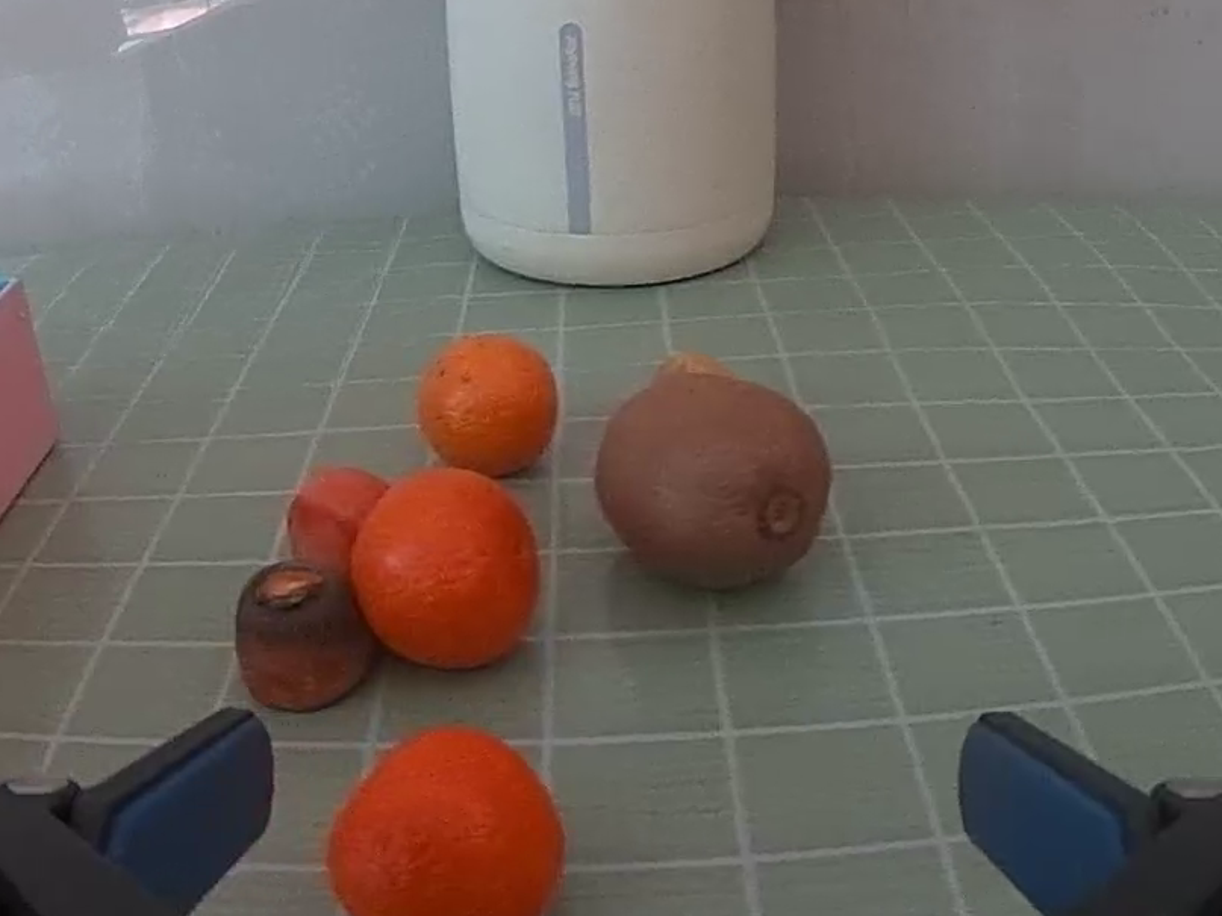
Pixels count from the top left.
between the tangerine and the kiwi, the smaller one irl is the tangerine.
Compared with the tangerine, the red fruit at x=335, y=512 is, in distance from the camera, farther.
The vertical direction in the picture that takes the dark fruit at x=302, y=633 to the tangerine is down.
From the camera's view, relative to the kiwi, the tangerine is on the left.
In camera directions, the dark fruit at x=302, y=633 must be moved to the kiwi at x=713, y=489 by 8 centimetres to the right, 3 centimetres up and 2 centimetres forward.
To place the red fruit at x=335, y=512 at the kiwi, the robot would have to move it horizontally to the right in the image.
